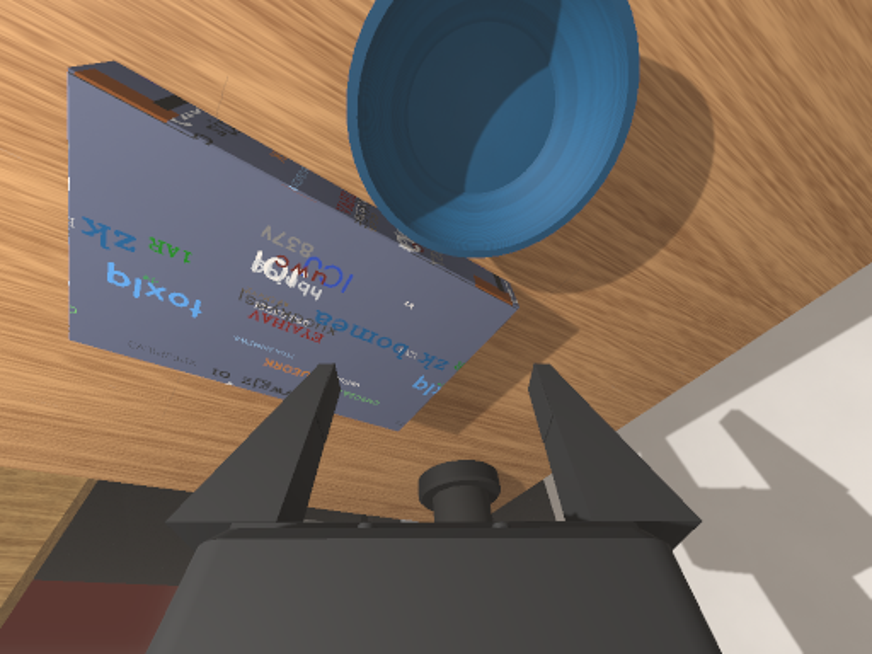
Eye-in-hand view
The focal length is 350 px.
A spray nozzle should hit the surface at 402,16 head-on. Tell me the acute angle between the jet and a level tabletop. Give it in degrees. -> 36 degrees
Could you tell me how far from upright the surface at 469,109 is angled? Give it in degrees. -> 90 degrees
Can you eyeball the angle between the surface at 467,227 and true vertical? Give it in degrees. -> 40 degrees
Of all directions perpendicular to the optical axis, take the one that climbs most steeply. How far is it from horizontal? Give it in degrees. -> 42 degrees
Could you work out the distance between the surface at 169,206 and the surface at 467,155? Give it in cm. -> 12.9 centimeters
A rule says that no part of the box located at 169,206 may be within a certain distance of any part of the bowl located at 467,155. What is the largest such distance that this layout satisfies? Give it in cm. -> 0.8 centimeters
